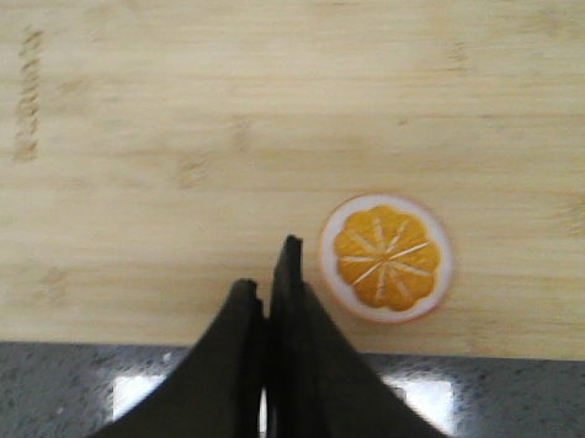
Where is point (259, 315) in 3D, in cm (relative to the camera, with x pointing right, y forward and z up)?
(-0.7, 12.3, -2.0)

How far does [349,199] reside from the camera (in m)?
0.280

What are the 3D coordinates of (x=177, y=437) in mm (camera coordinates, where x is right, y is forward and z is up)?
(-13, 68, -24)

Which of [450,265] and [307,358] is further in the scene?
[450,265]

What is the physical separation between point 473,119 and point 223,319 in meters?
0.212

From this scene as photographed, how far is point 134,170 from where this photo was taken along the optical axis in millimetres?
287

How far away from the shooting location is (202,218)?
0.927 ft

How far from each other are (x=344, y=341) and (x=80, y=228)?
0.215m

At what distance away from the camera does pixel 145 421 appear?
0.235 feet

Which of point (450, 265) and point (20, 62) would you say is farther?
point (20, 62)

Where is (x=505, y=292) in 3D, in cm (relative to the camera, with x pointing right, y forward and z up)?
(9.4, 27.3, -3.2)

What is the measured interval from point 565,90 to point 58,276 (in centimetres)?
25.2

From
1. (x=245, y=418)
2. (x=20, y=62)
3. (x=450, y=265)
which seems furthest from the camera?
(x=20, y=62)

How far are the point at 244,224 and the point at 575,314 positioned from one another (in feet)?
0.497

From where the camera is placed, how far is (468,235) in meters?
0.277

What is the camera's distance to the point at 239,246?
0.280 m

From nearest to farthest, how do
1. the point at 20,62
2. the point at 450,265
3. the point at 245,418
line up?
the point at 245,418 → the point at 450,265 → the point at 20,62

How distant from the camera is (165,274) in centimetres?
28.0

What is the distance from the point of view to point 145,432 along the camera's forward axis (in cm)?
6.9

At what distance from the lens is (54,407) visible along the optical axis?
0.289 metres

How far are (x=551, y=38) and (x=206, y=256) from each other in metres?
0.193

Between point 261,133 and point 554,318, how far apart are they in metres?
0.155

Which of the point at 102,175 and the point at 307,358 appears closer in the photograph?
the point at 307,358
